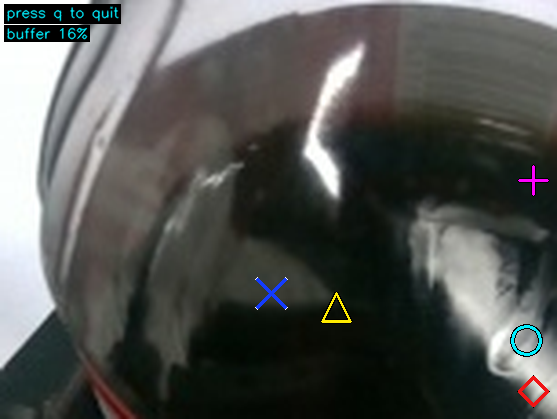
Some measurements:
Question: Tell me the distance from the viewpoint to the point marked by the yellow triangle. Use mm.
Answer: 55 mm

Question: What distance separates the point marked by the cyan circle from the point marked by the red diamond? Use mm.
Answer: 4 mm

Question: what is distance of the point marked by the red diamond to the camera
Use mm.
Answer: 53 mm

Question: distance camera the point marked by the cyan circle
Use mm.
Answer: 53 mm

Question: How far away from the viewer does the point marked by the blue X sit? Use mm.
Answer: 56 mm

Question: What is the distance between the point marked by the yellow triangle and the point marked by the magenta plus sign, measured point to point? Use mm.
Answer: 17 mm

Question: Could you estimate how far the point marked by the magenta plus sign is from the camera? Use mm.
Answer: 56 mm

